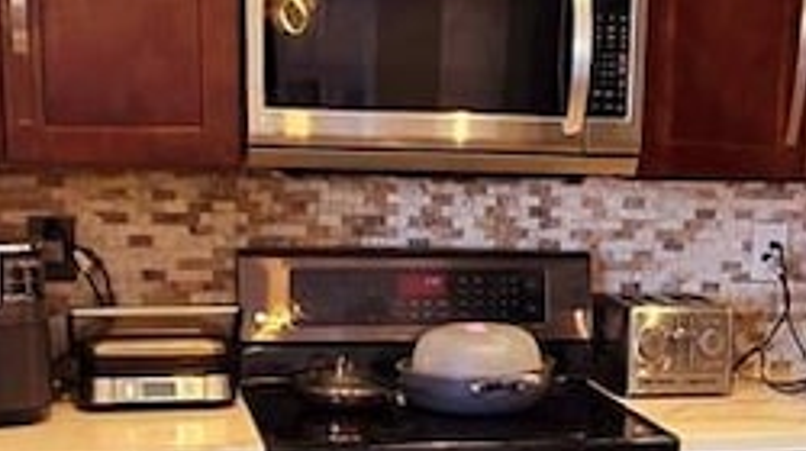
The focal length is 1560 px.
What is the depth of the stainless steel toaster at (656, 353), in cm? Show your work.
Edges: (592, 347), (736, 347)
Actual size ≈ 28.0 cm
Size in the image = 736 - 592 = 144 px
Depth = focal length × actual size / size in the image = 1560 × 28.0 / 144 = 303.3 cm
